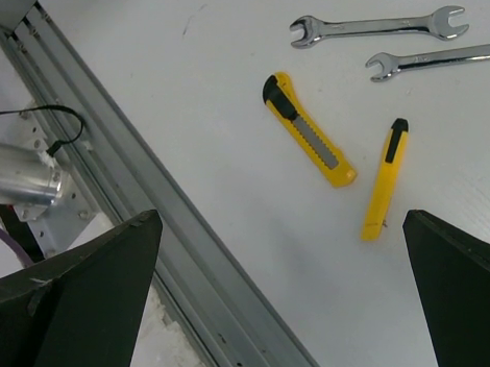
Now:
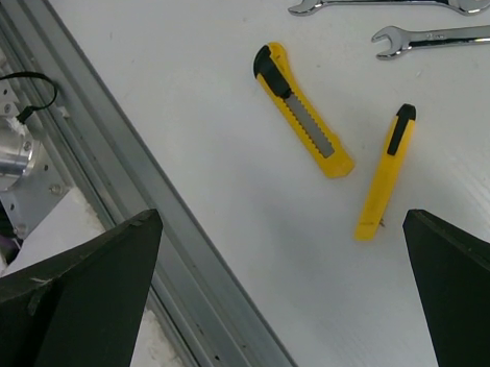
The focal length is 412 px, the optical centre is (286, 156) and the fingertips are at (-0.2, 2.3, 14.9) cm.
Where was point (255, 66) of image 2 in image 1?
[264, 93]
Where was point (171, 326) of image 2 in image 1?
[193, 335]
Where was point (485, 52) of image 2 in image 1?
[463, 70]
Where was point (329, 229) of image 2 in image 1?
[338, 233]
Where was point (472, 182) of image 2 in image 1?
[462, 183]
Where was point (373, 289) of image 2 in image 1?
[380, 285]
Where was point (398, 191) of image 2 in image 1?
[397, 193]
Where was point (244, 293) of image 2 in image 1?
[262, 300]
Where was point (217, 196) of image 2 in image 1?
[233, 211]
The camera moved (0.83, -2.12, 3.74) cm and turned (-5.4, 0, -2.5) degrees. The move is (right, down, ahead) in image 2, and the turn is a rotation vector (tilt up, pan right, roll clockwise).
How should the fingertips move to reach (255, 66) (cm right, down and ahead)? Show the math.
Same point in image 1: (264, 93)
Lens distortion: small
With the camera's turn undone = (264, 93) rotated by (5.4, 0, 2.5) degrees = (267, 52)
Disparity in y = 52 − 66 = -14 px
Pixels from centre = 52 − 156 = -104 px
Depth = (focal length × move down − pixels from centre × move ahead) / disparity = (412 × (-2.12) − (-104) × 3.74) / (-14) = (-873.44 − (-388.96)) / (-14) = -484.48 / (-14) = 34.6 cm
Right of the camera = (x − centre x) × depth / focal length = (255 − 286) × 34.6 / 412 = -2.6 cm
Down from the camera = (y − centre y) × depth / focal length = (66 − 156) × 34.6 / 412 = -7.6 cm
Offset = (right, down, depth) − fingertips = (-2.6, -7.6, 34.6) − (-0.2, 2.3, 14.9) = (-2.4, -9.9, 19.7) cm
Would closing now pinch that exact spot? no
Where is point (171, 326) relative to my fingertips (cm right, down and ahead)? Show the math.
Same point in image 1: (193, 335)
Lens distortion: small
With the camera's turn undone = (193, 335) rotated by (5.4, 0, 2.5) degrees = (190, 287)
Disparity in y = 287 − 326 = -39 px
Pixels from centre = 287 − 156 = 131 px
Depth = (focal length × move down − pixels from centre × move ahead) / disparity = (412 × (-2.12) − 131 × 3.74) / (-39) = (-873.44 − 489.94) / (-39) = -1363.38 / (-39) = 35.0 cm
Right of the camera ≈ -9.9 cm
Down from the camera ≈ 14.6 cm
Offset = (right, down, depth) − fingertips = (-9.9, 14.6, 35.0) − (-0.2, 2.3, 14.9) = (-9.7, 12.3, 20.1) cm
Would closing now pinch that exact spot? no
